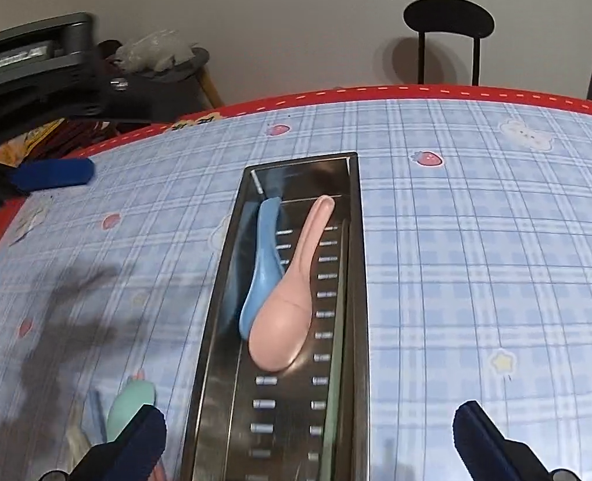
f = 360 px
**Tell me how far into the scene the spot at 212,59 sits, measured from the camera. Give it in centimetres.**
The spot at 212,59 sits 111.4 centimetres from the camera.

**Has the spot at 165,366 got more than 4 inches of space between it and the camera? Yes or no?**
yes

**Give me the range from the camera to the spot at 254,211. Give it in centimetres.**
The range from the camera to the spot at 254,211 is 29.1 centimetres.

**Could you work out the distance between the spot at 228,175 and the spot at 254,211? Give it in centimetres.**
The estimated distance from the spot at 254,211 to the spot at 228,175 is 10.5 centimetres.

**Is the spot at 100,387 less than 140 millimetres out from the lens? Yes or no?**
no

